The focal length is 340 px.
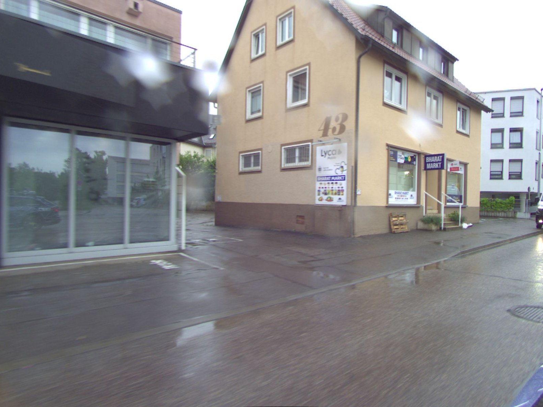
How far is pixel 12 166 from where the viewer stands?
6.95 meters

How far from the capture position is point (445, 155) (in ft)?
54.1

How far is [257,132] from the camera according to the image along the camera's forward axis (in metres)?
16.3

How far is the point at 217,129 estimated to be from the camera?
19.2 meters

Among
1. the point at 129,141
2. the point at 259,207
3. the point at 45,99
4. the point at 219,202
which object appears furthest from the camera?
the point at 219,202

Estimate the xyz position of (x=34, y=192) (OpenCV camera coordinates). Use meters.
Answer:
(-4.97, -0.22, 7.22)

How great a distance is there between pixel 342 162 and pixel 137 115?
24.6ft

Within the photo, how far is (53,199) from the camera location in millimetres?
7405

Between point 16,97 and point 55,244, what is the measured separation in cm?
306

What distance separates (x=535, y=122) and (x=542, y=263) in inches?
1131

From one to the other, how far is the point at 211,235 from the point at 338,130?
6042 millimetres

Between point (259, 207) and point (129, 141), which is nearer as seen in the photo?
point (129, 141)

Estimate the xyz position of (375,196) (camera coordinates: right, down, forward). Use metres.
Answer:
(4.02, -0.26, 12.91)

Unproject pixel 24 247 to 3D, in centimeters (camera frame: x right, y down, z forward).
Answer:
(-508, 86, 711)

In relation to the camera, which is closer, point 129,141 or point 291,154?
point 129,141

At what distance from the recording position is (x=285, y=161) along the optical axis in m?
14.8

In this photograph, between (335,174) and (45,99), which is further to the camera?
(335,174)

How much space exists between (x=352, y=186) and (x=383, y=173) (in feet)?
6.87

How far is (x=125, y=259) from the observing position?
7785 millimetres

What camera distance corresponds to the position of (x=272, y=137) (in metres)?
15.5

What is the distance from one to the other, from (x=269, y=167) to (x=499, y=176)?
85.7 feet

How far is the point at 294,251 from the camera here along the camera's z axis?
934cm

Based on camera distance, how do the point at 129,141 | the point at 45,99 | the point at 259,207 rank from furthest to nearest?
the point at 259,207, the point at 129,141, the point at 45,99
